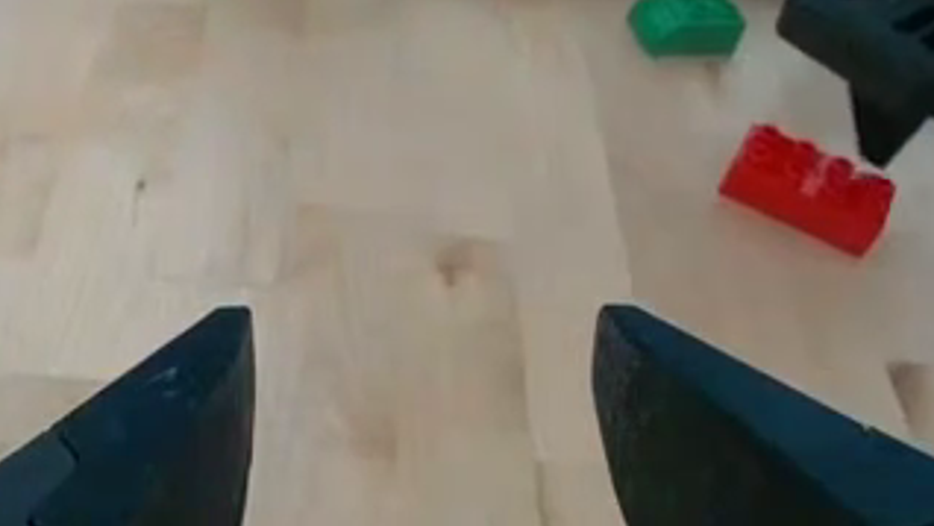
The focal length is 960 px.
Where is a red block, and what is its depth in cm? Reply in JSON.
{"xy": [806, 189], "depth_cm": 39.3}
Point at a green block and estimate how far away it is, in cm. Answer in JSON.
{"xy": [688, 22], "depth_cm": 46.6}
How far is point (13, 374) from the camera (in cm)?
32.5
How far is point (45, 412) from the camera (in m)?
0.317
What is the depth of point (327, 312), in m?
0.354
